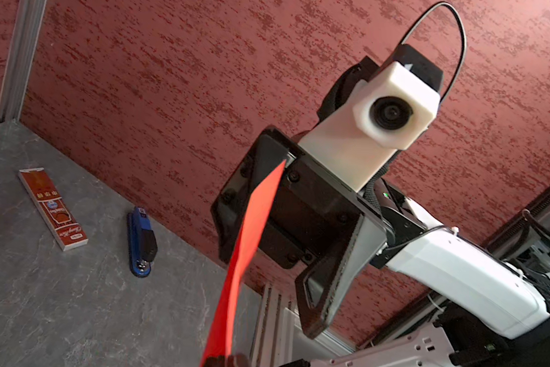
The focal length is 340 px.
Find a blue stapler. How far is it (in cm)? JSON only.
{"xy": [141, 236], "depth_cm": 67.4}
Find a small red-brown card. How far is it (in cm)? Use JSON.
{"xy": [65, 227], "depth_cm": 63.7}
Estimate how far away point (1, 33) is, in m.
0.67
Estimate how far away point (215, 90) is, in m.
0.68
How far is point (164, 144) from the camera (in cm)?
75.1
